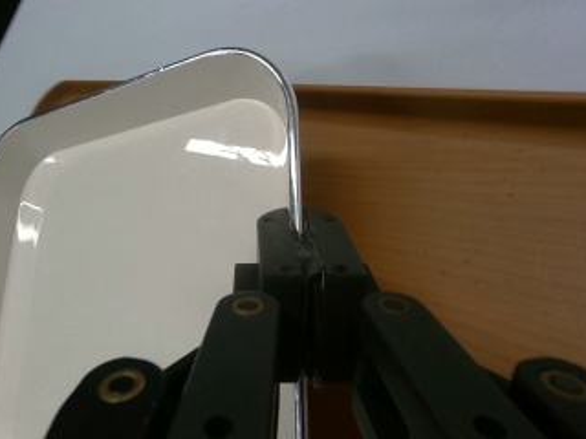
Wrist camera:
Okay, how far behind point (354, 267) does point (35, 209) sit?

approximately 123 millimetres

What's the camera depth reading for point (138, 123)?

approximately 187 millimetres

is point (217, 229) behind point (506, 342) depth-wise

yes

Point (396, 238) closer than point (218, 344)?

no

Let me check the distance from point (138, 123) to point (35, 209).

approximately 78 millimetres

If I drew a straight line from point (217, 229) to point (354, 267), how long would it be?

approximately 87 millimetres

